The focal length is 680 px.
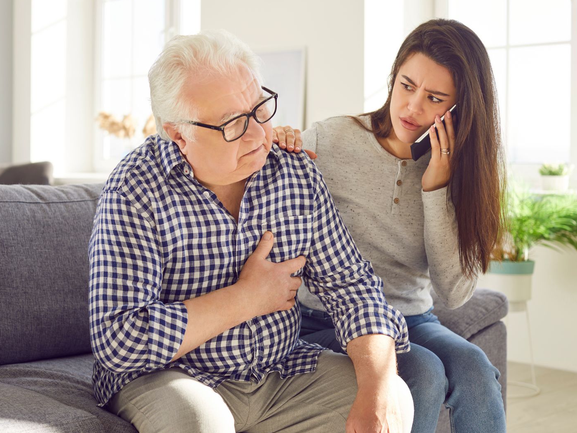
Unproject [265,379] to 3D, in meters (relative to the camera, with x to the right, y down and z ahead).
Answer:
(-0.05, 0.34, 1.42)

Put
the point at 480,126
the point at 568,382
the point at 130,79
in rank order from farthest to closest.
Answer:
the point at 130,79, the point at 568,382, the point at 480,126

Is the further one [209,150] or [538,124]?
[538,124]

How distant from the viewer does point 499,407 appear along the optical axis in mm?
1512

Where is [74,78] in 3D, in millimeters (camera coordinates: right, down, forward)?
(-1745, -1127, 5486)

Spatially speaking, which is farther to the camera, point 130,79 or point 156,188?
point 130,79

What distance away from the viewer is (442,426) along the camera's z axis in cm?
187

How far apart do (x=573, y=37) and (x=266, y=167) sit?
252 centimetres

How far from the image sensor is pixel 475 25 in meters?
3.78

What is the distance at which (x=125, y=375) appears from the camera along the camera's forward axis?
1.32m

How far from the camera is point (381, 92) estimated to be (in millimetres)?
3742

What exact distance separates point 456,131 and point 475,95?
10 centimetres

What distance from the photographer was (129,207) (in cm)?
132

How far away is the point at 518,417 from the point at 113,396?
189 centimetres

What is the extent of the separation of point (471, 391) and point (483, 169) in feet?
1.75

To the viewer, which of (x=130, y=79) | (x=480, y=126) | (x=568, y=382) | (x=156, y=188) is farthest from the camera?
(x=130, y=79)

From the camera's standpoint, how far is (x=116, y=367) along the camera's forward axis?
125 centimetres

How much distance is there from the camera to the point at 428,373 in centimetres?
150

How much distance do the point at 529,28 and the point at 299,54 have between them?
1.25m

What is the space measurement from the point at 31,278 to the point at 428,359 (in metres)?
0.99

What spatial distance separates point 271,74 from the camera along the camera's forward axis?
3996 mm

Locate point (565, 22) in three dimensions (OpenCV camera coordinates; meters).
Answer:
(1.41, -0.98, 3.47)

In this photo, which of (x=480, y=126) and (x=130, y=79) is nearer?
(x=480, y=126)
